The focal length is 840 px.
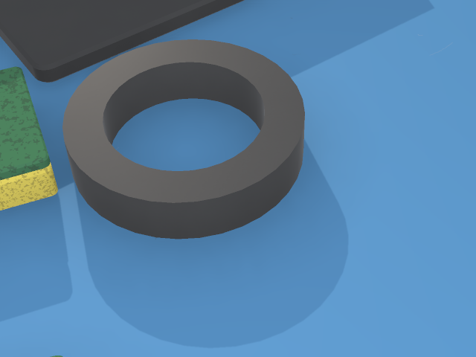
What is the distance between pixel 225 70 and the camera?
415mm

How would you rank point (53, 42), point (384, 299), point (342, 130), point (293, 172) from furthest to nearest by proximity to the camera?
point (53, 42) → point (342, 130) → point (293, 172) → point (384, 299)

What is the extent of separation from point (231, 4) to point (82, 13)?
8.6 cm

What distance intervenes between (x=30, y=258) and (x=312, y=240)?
0.12 m

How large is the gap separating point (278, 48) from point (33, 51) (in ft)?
0.43

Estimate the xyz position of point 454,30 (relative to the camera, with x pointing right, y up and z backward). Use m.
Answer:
(0.121, 0.083, -0.469)

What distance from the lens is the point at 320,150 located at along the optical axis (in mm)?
406

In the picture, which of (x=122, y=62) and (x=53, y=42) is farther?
(x=53, y=42)

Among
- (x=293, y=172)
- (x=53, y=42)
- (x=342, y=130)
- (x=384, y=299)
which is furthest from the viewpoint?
(x=53, y=42)

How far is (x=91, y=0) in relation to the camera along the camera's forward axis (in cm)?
47.9

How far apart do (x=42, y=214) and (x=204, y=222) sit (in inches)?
3.03

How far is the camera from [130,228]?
1.223ft

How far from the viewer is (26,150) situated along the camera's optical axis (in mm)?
375

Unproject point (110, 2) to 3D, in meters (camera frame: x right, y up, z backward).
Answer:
(-0.073, 0.100, -0.476)

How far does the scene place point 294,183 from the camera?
0.39m

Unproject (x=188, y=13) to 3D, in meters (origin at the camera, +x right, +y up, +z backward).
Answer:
(-0.028, 0.093, -0.473)

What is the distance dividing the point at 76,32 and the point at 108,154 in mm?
113

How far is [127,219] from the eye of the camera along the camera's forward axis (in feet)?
1.21

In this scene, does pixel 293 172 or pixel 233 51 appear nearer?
pixel 293 172

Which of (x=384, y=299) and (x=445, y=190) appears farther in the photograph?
(x=445, y=190)

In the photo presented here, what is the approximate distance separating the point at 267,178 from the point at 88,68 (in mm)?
144

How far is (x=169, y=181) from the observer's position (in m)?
0.36

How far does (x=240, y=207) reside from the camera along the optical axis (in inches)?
14.36
